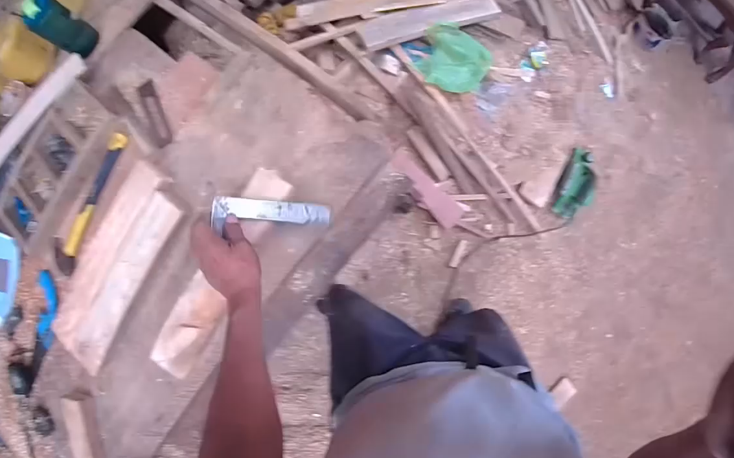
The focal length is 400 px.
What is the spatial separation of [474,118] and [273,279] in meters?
0.883

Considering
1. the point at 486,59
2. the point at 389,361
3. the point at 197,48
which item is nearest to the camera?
the point at 389,361

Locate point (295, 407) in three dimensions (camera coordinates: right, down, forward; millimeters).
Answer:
(-283, 689, 1413)

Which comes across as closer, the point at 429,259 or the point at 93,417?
the point at 93,417

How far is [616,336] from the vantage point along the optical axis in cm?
134.4

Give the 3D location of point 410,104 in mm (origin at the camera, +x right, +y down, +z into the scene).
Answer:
(135, -393, 1195)

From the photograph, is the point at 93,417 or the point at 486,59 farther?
the point at 486,59

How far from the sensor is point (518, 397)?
0.394m

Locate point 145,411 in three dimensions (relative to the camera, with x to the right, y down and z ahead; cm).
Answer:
(-47.9, 37.5, 68.7)

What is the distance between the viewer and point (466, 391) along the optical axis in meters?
0.385

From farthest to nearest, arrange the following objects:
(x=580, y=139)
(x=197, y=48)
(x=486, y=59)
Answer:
(x=580, y=139) → (x=486, y=59) → (x=197, y=48)

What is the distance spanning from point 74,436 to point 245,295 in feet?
2.153

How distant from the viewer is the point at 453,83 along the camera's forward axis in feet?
3.891

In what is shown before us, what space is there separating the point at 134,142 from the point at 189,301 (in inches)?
14.51

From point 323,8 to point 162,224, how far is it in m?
0.808

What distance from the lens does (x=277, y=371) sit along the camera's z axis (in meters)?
1.376

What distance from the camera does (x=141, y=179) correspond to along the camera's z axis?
0.641 m

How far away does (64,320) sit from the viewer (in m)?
0.635

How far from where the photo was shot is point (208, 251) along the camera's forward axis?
535 millimetres

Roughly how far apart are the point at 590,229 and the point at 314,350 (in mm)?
1184

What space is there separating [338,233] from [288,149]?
0.372 m

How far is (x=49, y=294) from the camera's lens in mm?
684
